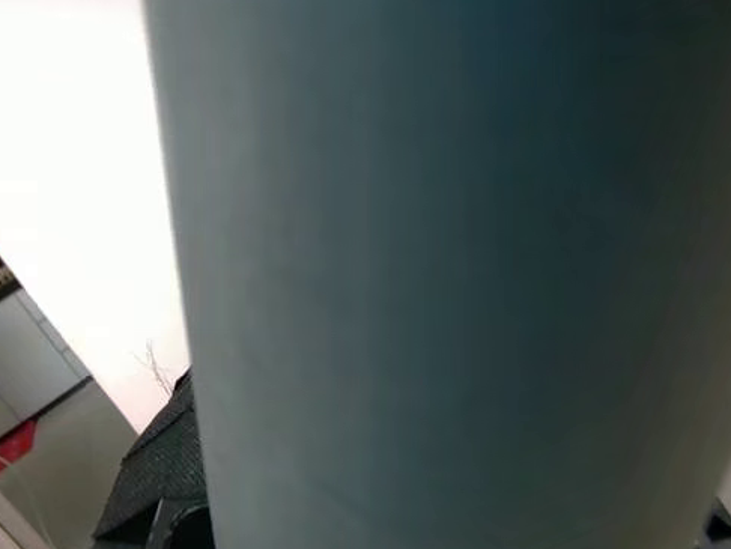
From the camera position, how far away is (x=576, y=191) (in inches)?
1.83

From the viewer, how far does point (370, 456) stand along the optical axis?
55 millimetres

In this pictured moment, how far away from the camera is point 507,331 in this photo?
0.166ft

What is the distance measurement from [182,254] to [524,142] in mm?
33

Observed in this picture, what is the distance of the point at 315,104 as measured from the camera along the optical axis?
0.047 metres

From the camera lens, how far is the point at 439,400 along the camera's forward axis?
0.173 feet

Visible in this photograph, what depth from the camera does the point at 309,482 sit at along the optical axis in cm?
5.7

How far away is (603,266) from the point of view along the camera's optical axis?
0.049 m

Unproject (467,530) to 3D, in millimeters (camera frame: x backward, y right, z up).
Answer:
(-57, 9, -23)

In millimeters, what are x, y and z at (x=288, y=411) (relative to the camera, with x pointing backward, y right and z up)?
(-56, -7, -12)

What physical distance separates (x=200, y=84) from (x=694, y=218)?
41 mm

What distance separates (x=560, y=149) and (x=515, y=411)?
0.022 meters

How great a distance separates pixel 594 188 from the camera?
47 mm

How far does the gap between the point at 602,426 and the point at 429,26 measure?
3.6 cm

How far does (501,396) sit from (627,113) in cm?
2.4

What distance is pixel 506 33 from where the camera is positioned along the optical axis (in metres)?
0.044

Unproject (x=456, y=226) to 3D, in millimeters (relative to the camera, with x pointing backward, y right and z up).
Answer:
(-48, 7, 4)
